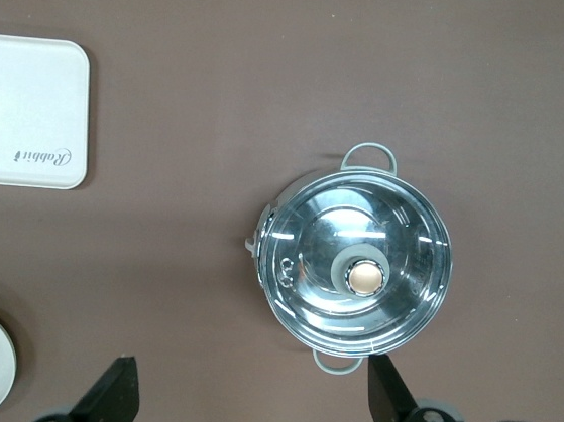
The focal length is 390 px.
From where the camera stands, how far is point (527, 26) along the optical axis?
1.973 feet

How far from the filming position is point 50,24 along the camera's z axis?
0.59 metres

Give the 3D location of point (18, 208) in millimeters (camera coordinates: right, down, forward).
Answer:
(-420, -3, 615)

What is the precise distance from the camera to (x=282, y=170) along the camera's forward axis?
61.6 cm

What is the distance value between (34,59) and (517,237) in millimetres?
807

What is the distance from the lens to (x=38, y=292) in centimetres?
62.8

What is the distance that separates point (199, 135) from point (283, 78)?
15.6cm

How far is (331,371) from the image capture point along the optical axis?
2.030 ft

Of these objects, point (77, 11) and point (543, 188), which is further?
point (543, 188)

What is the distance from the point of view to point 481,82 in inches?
23.96

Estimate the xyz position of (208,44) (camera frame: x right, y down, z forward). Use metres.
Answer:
(-0.112, -0.253, 0.596)

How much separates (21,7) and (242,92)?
35.3 cm

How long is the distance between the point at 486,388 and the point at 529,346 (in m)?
0.10

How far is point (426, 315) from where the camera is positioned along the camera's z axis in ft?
1.71

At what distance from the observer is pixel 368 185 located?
1.689 ft

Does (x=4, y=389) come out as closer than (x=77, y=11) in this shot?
No

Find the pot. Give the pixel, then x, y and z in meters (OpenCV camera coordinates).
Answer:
[355,264], at (0.083, 0.061, 0.442)
